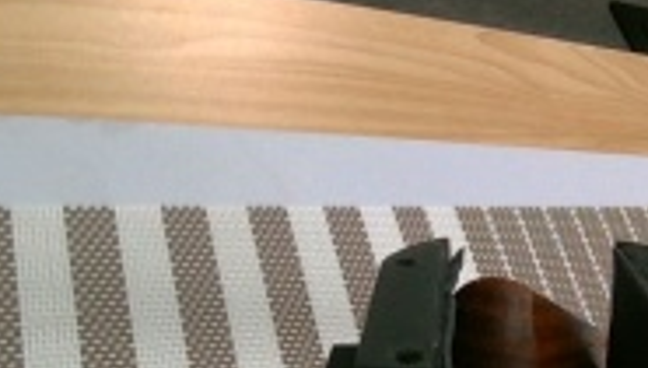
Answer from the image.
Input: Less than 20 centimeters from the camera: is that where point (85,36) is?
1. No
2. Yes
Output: 1. No
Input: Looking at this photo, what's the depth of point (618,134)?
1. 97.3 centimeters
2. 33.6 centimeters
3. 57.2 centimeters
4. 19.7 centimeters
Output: 2. 33.6 centimeters
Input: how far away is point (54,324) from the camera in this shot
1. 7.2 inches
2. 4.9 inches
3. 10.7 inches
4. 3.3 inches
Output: 1. 7.2 inches
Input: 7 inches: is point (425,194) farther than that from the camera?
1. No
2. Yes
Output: 2. Yes
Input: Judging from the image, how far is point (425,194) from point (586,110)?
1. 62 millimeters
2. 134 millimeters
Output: 2. 134 millimeters
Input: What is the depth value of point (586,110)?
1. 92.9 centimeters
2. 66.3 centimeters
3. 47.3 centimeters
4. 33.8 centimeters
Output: 4. 33.8 centimeters
